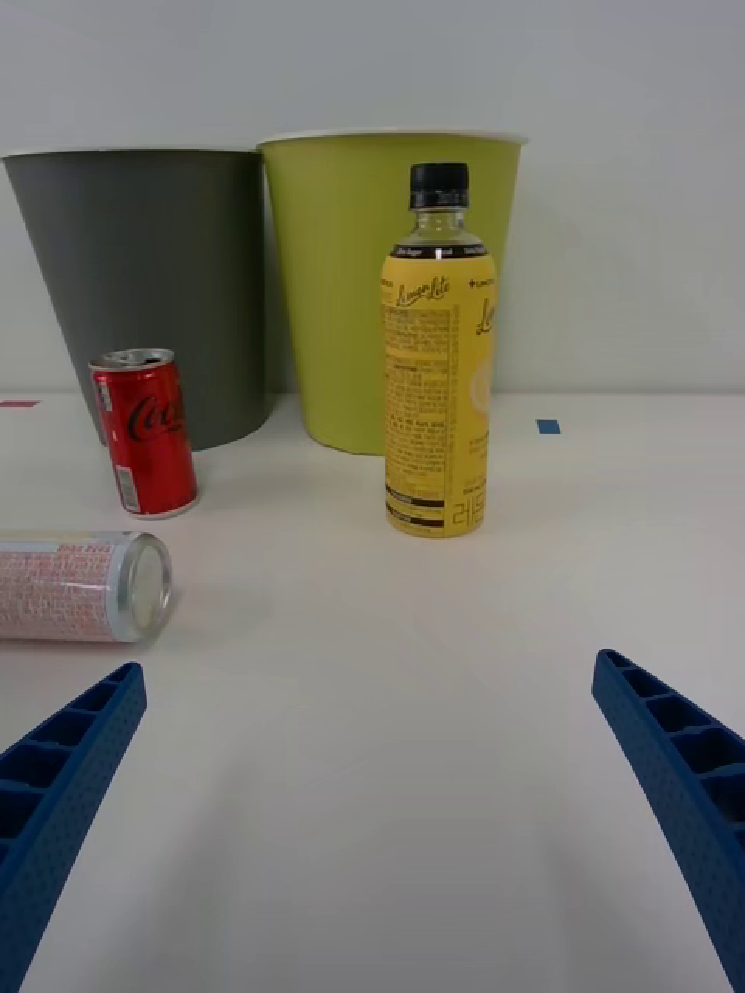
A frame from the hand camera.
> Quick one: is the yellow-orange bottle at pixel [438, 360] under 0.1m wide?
Yes.
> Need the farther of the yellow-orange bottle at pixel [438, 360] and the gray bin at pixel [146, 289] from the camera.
gray bin
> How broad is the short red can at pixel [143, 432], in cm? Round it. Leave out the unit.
5
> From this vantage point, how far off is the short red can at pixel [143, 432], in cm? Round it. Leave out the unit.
38
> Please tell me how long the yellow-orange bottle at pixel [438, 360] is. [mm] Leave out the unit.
194
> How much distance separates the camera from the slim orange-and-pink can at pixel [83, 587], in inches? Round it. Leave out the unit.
11
